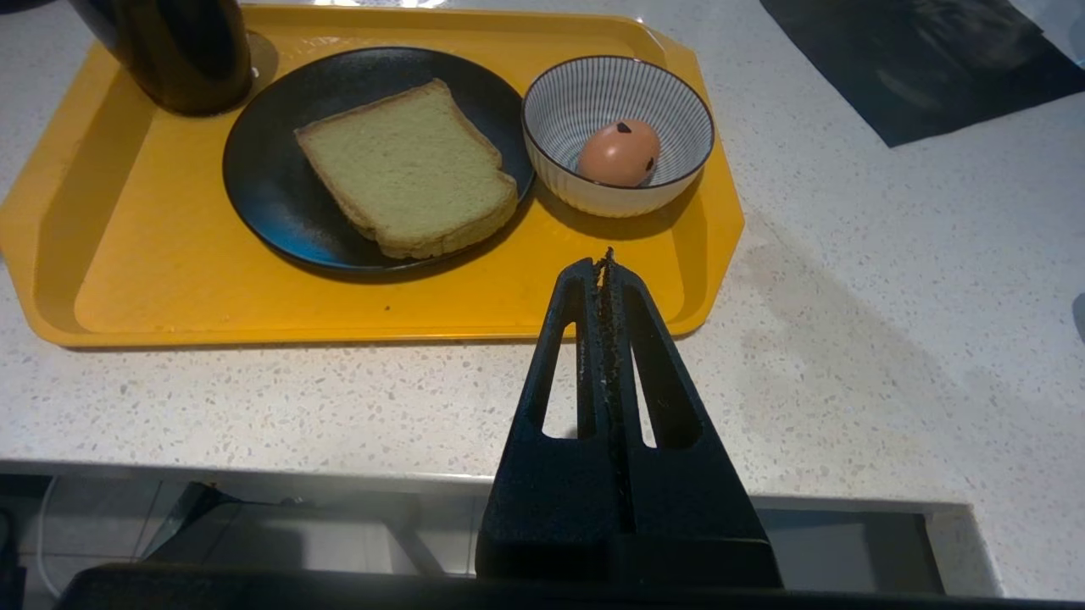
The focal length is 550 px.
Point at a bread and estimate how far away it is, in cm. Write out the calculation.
Location: (407, 169)
Opposite edges: (343, 212), (480, 133)
Size in pixels = sqrt((480 - 343)**2 + (212 - 133)**2) = 158 px
Physical size ~ 10.2 cm
Depth = focal length * physical size / size in pixels = 550 * 10.2 / 158 = 35.5 cm
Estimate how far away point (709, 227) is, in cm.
34.1
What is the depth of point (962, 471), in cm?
30.2
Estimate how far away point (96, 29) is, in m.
0.33
